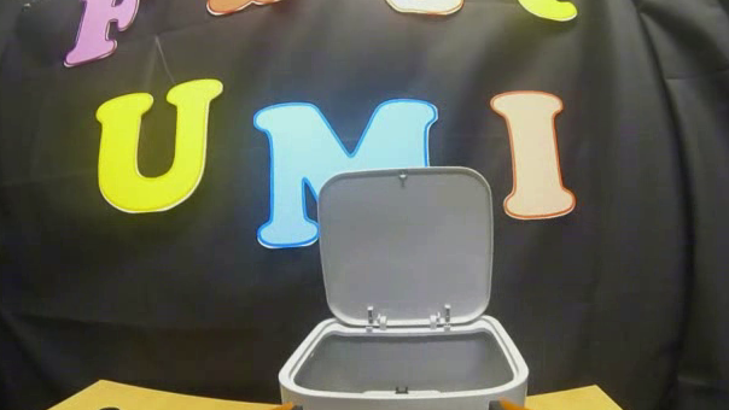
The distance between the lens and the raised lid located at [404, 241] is 433 mm.
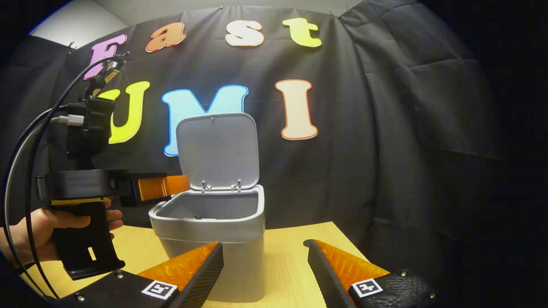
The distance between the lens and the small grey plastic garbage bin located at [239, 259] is 255 mm.
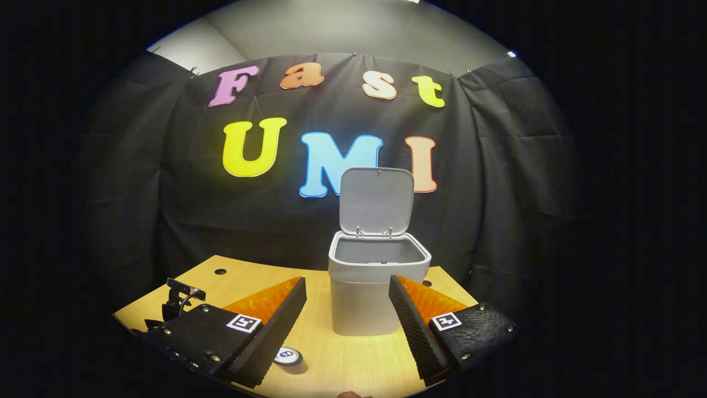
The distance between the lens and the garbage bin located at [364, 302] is 298 mm.
